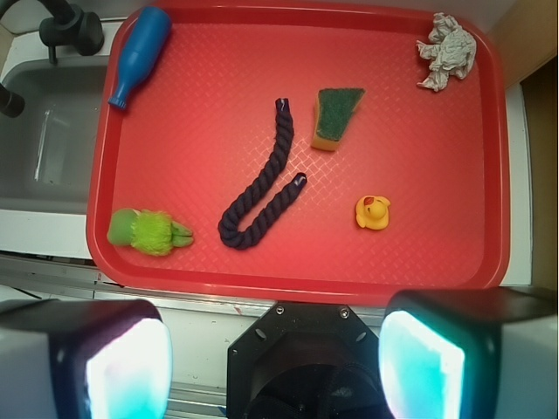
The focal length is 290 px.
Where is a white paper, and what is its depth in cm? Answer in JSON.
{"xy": [447, 52], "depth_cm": 26.6}
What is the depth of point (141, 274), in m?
0.27
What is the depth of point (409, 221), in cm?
27.4
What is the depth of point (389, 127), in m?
0.28
